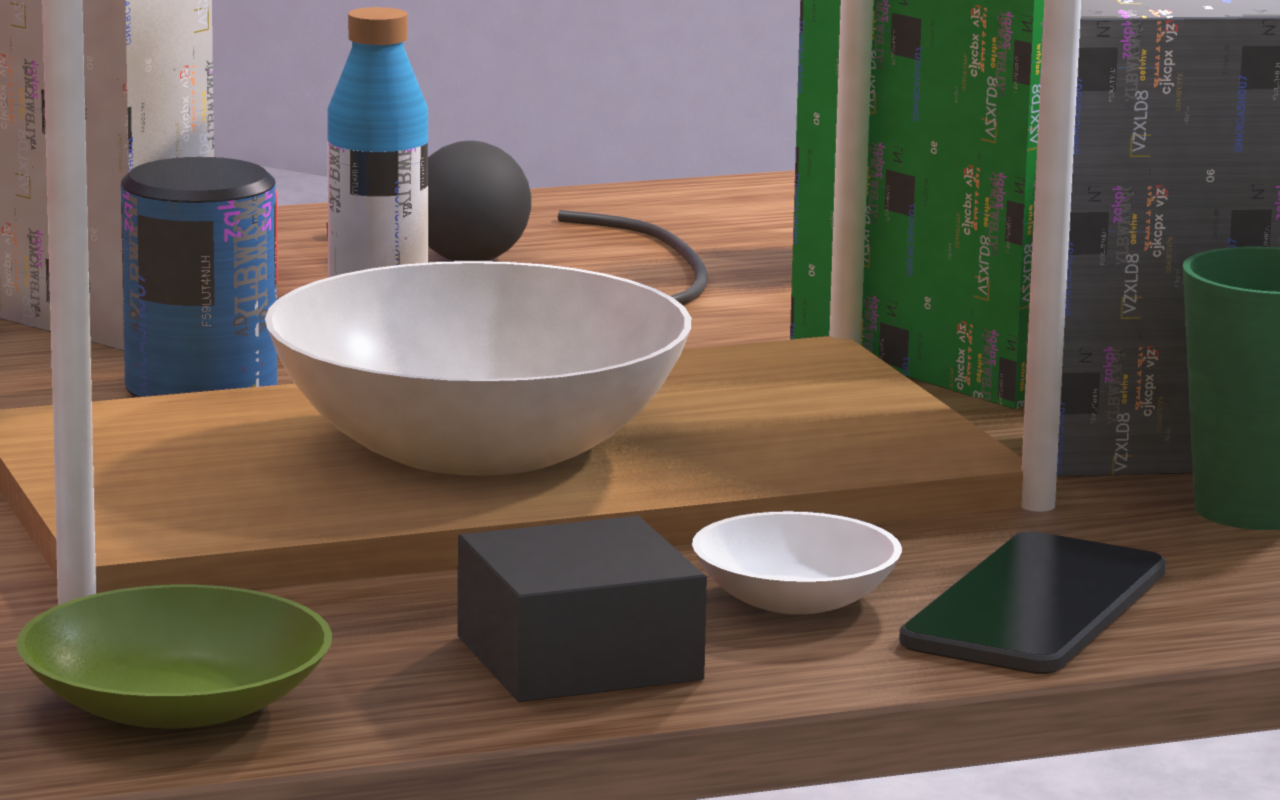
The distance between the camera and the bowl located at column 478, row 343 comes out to one hundred ninety-two centimetres.
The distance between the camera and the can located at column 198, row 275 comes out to one hundred ninety-three centimetres.
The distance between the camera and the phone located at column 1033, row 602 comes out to one hundred sixty-nine centimetres.
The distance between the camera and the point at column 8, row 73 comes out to two hundred five centimetres.
